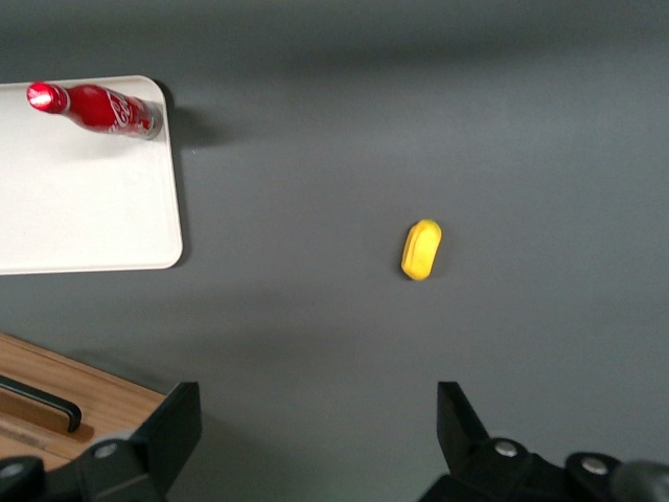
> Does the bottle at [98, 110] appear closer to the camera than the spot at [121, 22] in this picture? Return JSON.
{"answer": true}
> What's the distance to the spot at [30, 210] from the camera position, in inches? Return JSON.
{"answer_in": 23.1}
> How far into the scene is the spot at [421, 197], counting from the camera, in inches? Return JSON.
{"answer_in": 22.2}
